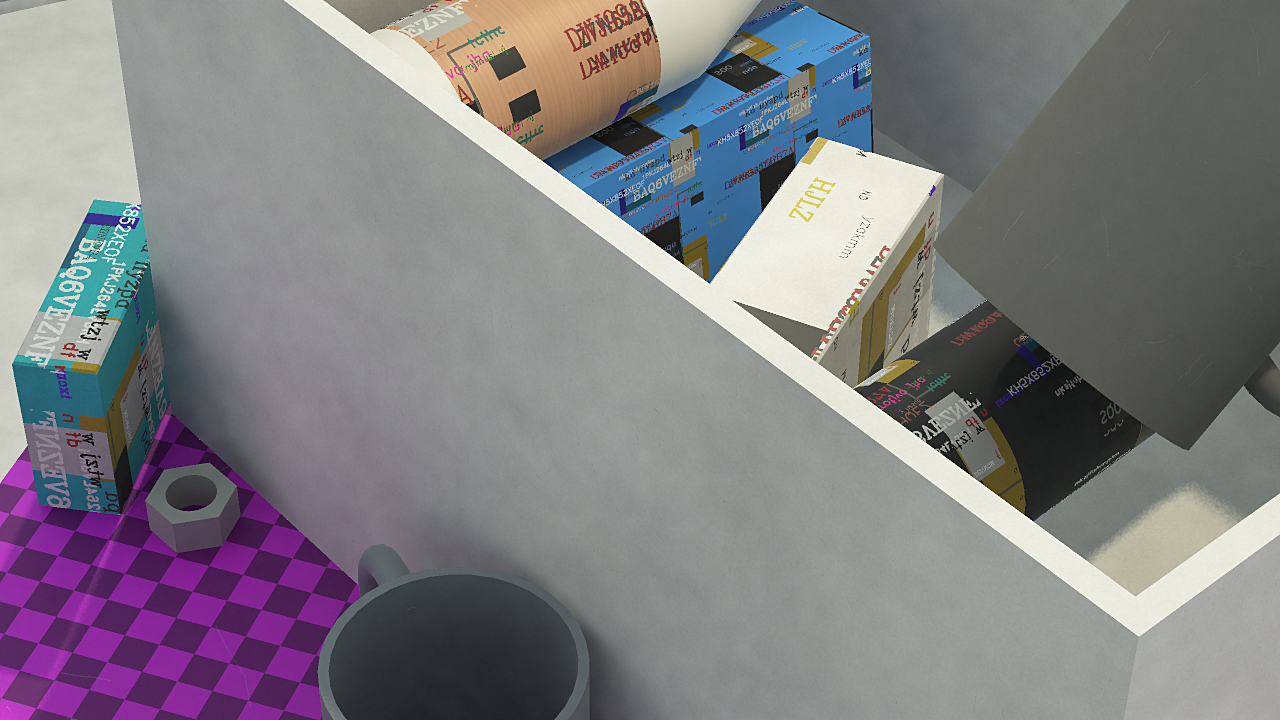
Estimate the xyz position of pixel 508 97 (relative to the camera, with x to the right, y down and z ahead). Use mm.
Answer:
(-40, -81, 862)

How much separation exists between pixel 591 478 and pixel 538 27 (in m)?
0.188

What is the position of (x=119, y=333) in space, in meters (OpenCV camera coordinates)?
(-0.166, -0.008, 0.894)

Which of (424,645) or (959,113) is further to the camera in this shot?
(959,113)

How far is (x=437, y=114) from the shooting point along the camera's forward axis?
0.717 m

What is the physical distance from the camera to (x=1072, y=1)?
954mm

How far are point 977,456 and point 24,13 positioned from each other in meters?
1.638

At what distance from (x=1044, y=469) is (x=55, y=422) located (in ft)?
1.051

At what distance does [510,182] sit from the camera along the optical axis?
0.704 meters

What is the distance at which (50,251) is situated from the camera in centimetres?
204.0

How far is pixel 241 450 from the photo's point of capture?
0.921 m

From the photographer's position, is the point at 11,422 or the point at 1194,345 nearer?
the point at 1194,345

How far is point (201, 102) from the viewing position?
0.825 m

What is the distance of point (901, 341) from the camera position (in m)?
0.916

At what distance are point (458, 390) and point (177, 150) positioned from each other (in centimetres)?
13.8

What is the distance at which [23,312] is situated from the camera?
199.0cm

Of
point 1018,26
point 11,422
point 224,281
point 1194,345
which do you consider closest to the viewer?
point 1194,345
